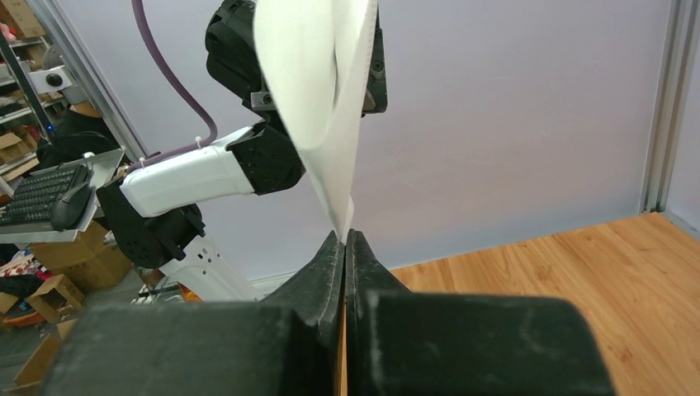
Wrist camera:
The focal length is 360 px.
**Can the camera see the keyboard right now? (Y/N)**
Y

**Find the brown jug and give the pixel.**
I can't spot any brown jug.

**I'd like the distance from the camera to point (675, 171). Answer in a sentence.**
The scene depth at point (675, 171) is 0.700 m.

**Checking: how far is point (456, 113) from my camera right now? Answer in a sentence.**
Looking through the camera, point (456, 113) is about 0.689 m away.

